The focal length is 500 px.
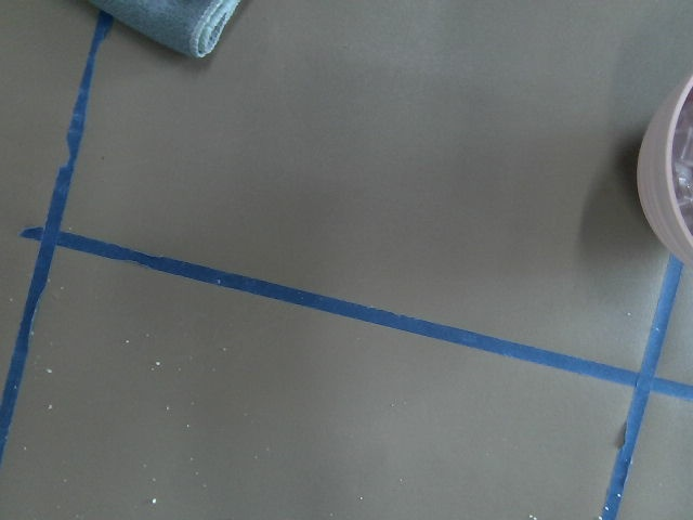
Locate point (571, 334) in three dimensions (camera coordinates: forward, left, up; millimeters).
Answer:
(328, -146, -50)

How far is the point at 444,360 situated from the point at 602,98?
200 millimetres

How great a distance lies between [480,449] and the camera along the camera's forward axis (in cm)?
32.9

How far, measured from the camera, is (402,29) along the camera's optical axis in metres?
0.33

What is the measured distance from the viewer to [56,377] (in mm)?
326

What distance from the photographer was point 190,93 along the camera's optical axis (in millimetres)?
324

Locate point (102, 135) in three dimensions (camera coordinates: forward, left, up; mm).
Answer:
(324, 159, 79)

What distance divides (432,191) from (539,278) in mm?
91

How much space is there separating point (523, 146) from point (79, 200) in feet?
0.95

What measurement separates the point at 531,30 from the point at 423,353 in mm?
222

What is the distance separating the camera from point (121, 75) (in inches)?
12.72

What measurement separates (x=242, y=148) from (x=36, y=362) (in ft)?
0.63

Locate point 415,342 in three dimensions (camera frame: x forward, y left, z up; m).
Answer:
(0.328, -0.044, -0.055)

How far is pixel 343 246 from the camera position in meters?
0.33

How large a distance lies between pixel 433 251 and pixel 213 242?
14.3 centimetres

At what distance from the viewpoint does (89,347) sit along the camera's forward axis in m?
0.33

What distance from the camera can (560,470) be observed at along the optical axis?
330mm

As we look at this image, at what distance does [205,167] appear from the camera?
1.065 ft
